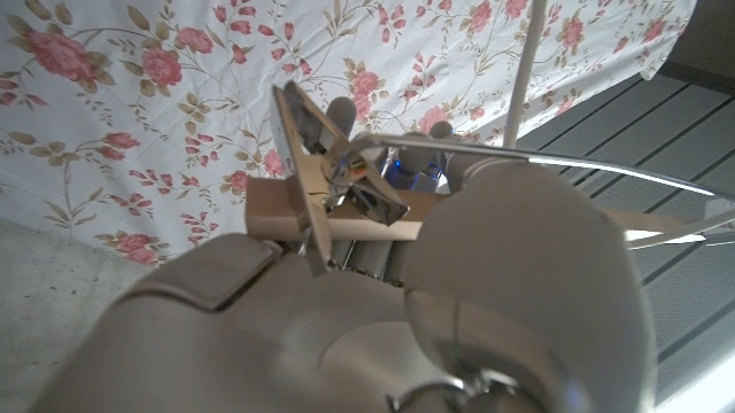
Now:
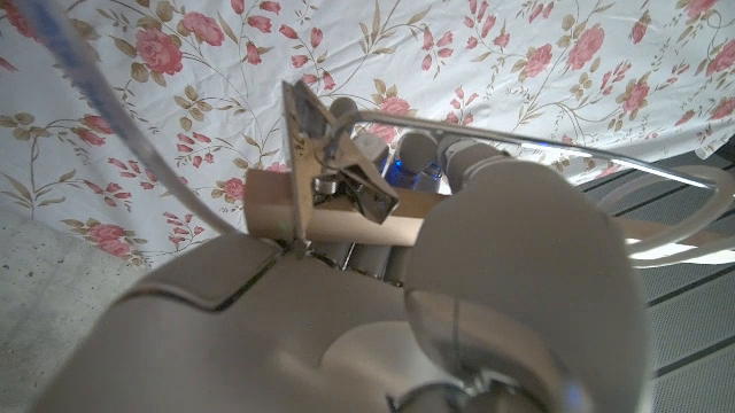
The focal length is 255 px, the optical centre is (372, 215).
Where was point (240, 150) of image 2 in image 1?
[240, 144]
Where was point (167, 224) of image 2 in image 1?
[185, 225]
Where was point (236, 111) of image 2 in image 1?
[231, 109]
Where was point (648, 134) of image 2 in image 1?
[593, 66]
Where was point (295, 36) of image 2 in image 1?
[271, 32]
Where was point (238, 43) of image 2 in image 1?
[225, 47]
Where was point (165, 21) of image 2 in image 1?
[164, 39]
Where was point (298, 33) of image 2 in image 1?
[273, 30]
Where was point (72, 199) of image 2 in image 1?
[102, 214]
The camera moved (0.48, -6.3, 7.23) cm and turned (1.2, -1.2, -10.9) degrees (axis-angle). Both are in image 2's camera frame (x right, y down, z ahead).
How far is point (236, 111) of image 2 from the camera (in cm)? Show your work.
Same point in image 1: (231, 109)
Lens distortion: small, but non-square pixels can throw off triangulation
Estimated depth ≈ 39.9 cm
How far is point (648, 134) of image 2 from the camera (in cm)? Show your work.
Same point in image 1: (593, 66)
Lens distortion: small, but non-square pixels can throw off triangulation
Estimated depth ≈ 63.7 cm
